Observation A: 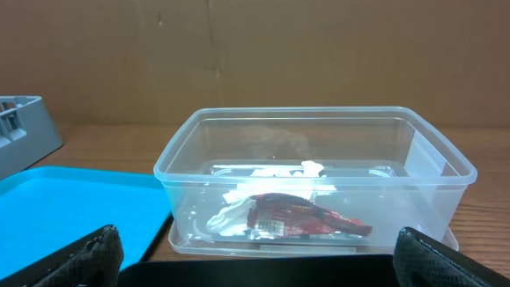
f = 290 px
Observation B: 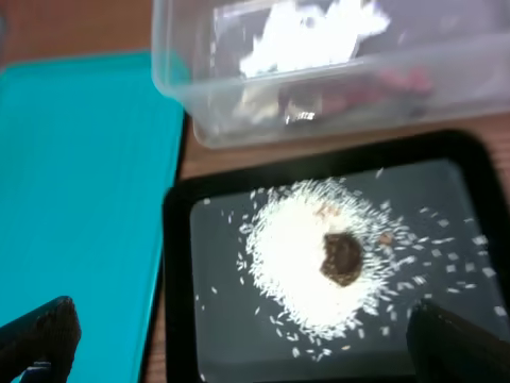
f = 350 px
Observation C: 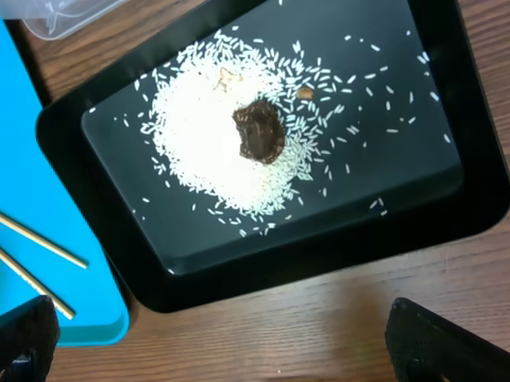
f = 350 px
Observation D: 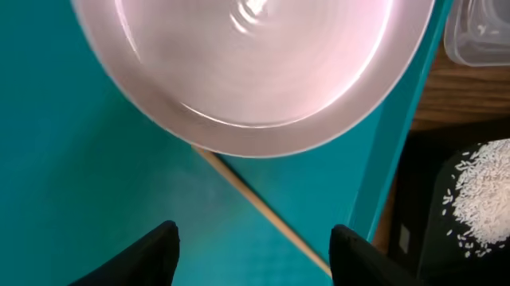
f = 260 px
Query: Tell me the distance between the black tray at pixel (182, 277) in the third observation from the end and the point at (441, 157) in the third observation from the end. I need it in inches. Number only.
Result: 10.0
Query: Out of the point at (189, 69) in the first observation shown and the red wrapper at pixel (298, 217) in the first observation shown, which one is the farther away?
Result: point at (189, 69) in the first observation shown
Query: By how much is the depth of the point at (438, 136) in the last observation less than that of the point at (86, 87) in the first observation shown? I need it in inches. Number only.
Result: 18.1
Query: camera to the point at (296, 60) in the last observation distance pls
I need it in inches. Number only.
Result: 6.3
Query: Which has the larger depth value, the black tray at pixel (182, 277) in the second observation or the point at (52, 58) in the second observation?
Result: point at (52, 58) in the second observation
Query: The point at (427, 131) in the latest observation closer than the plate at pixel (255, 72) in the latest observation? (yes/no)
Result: no
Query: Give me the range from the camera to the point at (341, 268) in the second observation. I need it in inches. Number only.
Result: 10.9
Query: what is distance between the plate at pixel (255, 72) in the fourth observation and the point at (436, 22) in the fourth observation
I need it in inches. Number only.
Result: 4.6
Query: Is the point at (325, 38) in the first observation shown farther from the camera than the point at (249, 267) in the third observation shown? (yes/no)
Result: yes
